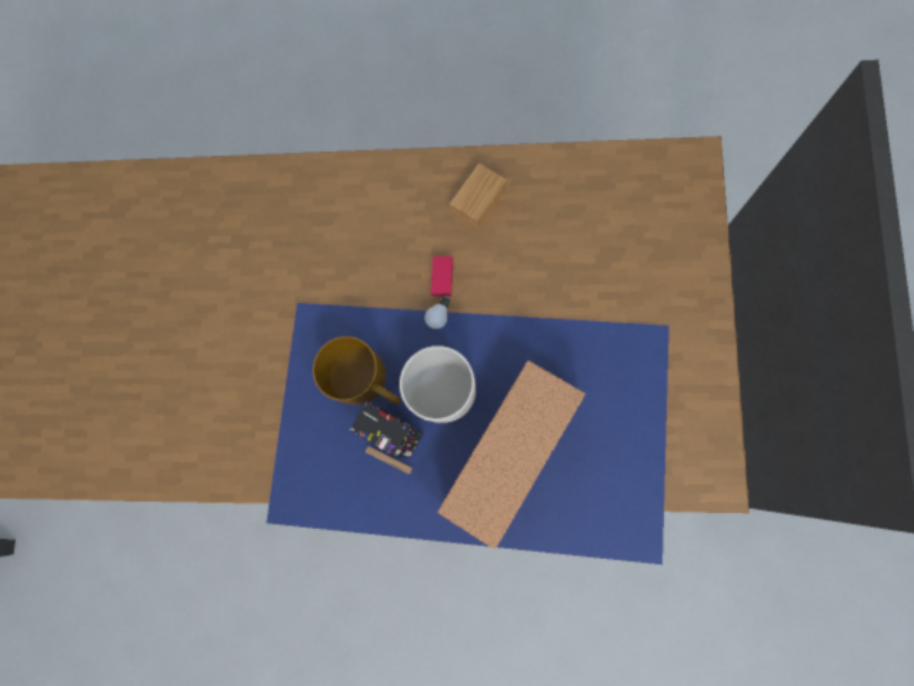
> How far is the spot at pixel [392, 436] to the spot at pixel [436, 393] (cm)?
approx. 12.6 cm
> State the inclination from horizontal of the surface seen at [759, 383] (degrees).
approx. 90 deg
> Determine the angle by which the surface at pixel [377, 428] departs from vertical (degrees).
approx. 90 deg
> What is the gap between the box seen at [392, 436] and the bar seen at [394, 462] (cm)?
approx. 1.0 cm
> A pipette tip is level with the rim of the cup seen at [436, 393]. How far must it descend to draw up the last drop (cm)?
approx. 8.5 cm
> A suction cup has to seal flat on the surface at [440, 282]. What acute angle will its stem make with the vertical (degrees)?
approx. 0 deg
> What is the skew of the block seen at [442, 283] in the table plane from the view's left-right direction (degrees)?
approx. 87 deg
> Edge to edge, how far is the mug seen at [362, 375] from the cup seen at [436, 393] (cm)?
approx. 1.2 cm
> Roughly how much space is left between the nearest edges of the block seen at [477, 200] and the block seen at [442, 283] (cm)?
approx. 6.0 cm
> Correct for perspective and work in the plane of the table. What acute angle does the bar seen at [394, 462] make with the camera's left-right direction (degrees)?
approx. 26 deg
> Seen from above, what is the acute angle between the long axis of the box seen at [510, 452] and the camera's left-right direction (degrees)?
approx. 58 deg
